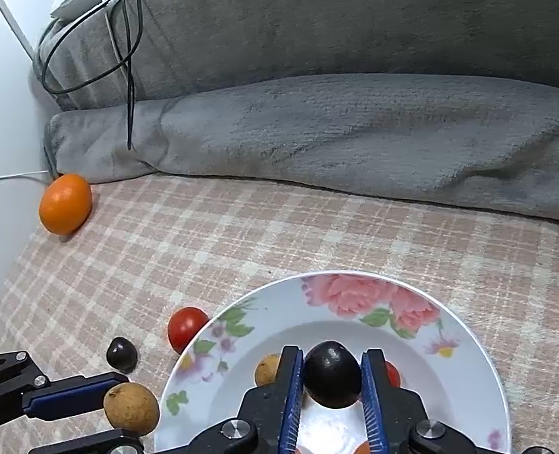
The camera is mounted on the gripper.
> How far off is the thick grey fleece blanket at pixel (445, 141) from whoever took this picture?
21.8cm
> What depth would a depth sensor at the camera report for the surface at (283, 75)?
29.1cm
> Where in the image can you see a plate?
(469, 355)
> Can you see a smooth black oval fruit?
Yes
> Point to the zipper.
I can't spot any zipper.
